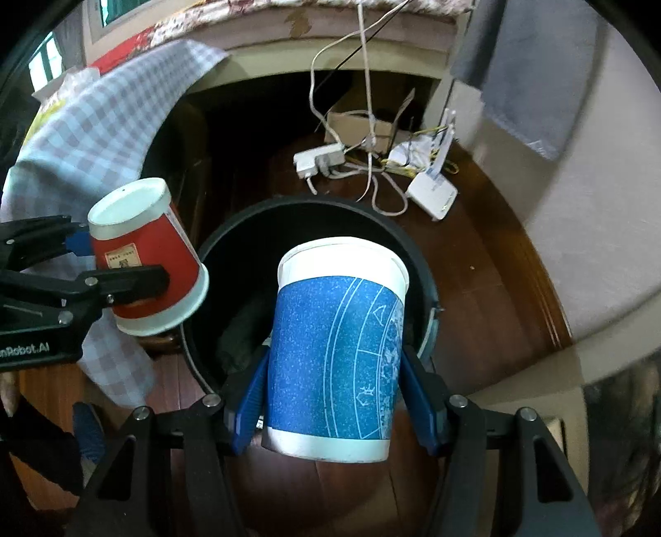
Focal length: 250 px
Length of the straight line joining the cardboard box at (x=360, y=124) and the red cup at (x=149, y=256) in inches? roughly 27.3 inches
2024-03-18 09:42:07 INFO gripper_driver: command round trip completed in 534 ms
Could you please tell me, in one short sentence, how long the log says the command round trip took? The command round trip took 534 ms.
Compared with the spot at pixel (x=229, y=333), is the spot at pixel (x=352, y=322) farther from the camera? Return a boolean. False
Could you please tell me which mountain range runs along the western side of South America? The Andes
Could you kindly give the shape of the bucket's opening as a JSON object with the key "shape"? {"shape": "round"}
From the camera's viewpoint, is the cardboard box at (x=360, y=124) closer in than the blue patterned paper cup at (x=335, y=351)? Return a boolean. False
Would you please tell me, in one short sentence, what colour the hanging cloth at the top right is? The hanging cloth at the top right is grey.
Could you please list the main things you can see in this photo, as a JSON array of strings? ["paper cups", "black bucket", "robot grippers", "checked cloth", "grey cloth", "white cables", "wooden floor"]
